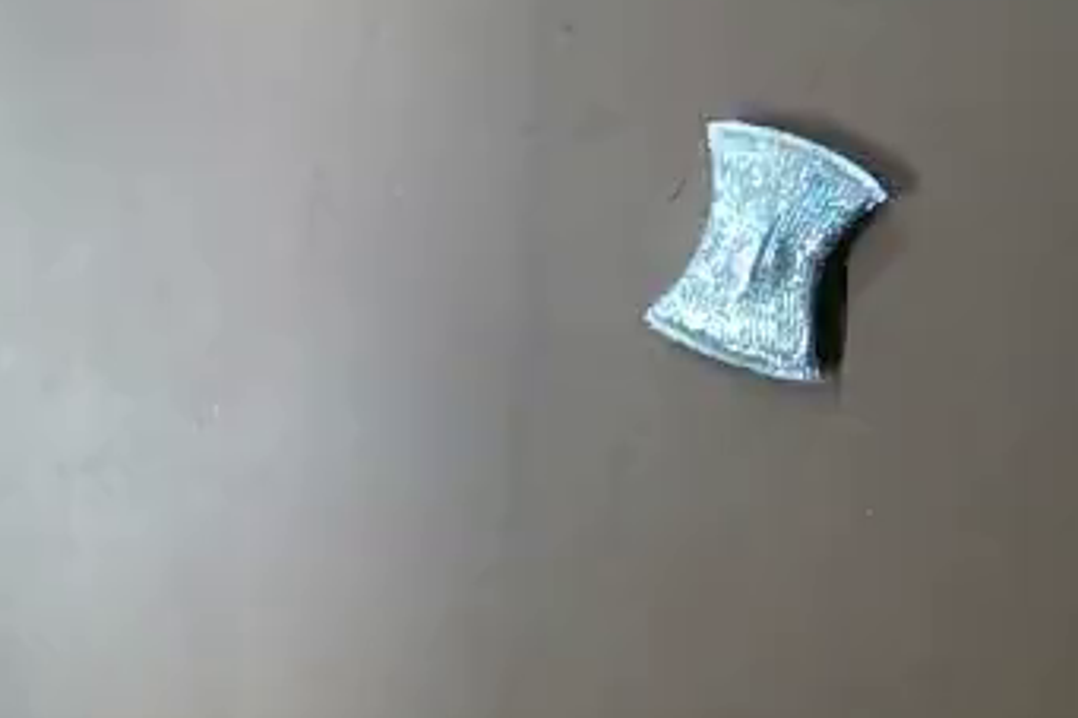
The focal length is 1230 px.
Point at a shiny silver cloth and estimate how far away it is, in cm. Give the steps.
Pixel: (791, 197)
Edges: (731, 360), (804, 141)
Apparent size = √((804 - 731)² + (360 - 141)²) = 231 px
True size ≈ 11.8 cm
Distance = focal length · true size / apparent size = 1230 · 11.8 / 231 = 62.8 cm
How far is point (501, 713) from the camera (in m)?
0.69
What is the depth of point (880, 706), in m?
0.67
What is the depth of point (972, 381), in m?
0.64
